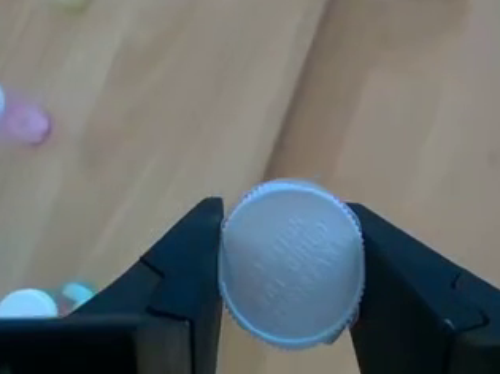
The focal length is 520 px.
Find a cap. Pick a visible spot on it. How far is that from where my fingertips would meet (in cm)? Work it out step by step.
Where the fingertips would meet: at (290, 227), depth ≈ 11.0 cm
Cap: at (226, 276), depth ≈ 7.5 cm
Ahead = object depth - fingertip depth = 7.5 - 11.0 = -3.5 cm
Right of the fingertips ≈ -1.3 cm
Down from the fingertips ≈ 0.1 cm
Distance = √(ahead² + right² + down²) = √((-3.5)² + (-1.3)² + 0.1²) = 3.7 cm
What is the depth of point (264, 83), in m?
0.287
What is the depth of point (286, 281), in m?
0.087
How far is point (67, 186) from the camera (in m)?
0.284
